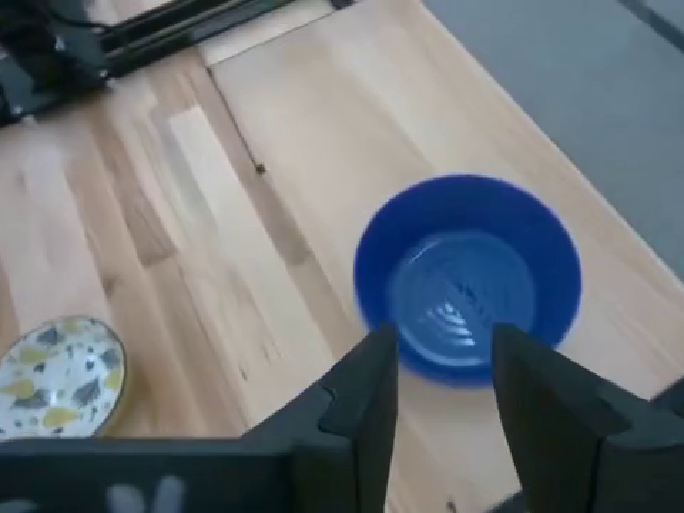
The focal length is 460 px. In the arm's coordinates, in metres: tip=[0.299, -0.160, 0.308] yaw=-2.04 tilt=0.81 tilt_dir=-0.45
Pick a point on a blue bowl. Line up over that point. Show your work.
Blue bowl: at (466, 261)
Where the gripper would land: (426, 425)
Gap right in the picture: about 0.027 m
Gap up in the picture: about 0.095 m
Picture right, in the arm's axes = (cos(yaw), sin(yaw)) = (cos(-2.04), sin(-2.04)) = (-0.452, -0.892)
Picture up, in the arm's axes = (-sin(yaw), cos(yaw)) = (0.892, -0.452)
Move = gap right * picture right + gap up * picture up = 0.027 * (-0.452, -0.892) + 0.095 * (0.892, -0.452) = (0.073, -0.067) m
New position = tip + move = (0.299, -0.160) + (0.073, -0.067) = (0.372, -0.227) m
Length of the move = sqrt(0.073^2 + (-0.067)^2) = 0.099 m
Lined up to begin with (within 0.02 m)? 0.099 >= 0.02, so no
